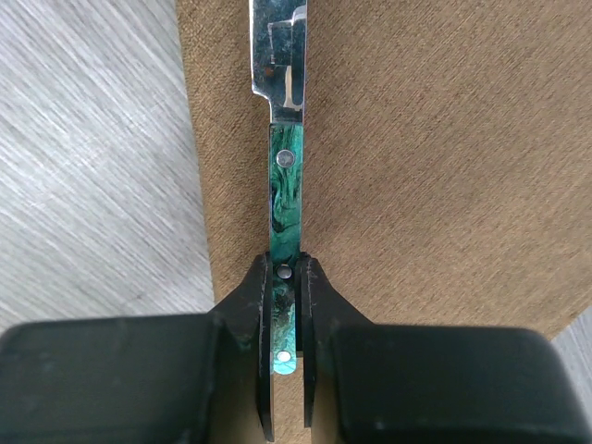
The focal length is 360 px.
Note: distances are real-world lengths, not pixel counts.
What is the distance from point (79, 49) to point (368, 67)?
0.348 ft

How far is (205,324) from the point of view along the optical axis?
1.53 inches

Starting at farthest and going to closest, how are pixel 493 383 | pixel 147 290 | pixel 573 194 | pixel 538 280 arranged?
1. pixel 538 280
2. pixel 573 194
3. pixel 147 290
4. pixel 493 383

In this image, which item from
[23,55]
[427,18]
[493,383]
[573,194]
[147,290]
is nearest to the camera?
[493,383]

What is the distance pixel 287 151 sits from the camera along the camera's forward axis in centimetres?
12.4

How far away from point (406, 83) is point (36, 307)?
18.6 cm

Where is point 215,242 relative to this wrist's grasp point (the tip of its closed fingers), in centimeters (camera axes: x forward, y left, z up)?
(0.7, 3.2, 0.9)

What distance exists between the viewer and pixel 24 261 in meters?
0.147

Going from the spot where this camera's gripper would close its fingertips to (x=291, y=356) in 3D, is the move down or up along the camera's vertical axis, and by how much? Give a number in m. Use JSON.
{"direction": "down", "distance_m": 0.040}

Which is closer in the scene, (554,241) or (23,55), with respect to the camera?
(23,55)

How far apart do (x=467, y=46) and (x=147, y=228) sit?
6.12 inches

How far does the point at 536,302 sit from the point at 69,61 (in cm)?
27.3

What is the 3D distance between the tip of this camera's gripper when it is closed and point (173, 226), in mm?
53

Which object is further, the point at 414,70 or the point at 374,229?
the point at 374,229

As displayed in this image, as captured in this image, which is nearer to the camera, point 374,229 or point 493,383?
point 493,383

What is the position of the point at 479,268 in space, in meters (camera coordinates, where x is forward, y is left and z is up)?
(0.202, -0.102, -0.026)

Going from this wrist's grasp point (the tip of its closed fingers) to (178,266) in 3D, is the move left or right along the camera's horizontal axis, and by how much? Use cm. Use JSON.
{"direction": "left", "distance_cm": 5.1}

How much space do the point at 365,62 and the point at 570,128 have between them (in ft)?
0.380

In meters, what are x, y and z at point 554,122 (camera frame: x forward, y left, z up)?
(0.176, -0.126, 0.048)

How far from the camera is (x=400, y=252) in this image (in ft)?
0.602

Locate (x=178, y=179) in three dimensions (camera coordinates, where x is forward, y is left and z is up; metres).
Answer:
(0.149, 0.049, 0.017)

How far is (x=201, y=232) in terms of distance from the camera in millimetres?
160

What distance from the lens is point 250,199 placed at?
0.494 feet

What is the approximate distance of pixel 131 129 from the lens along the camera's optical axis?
0.137m

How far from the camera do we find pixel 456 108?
0.527 feet

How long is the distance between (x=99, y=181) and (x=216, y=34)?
7.2 cm

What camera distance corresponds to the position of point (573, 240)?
0.211 m
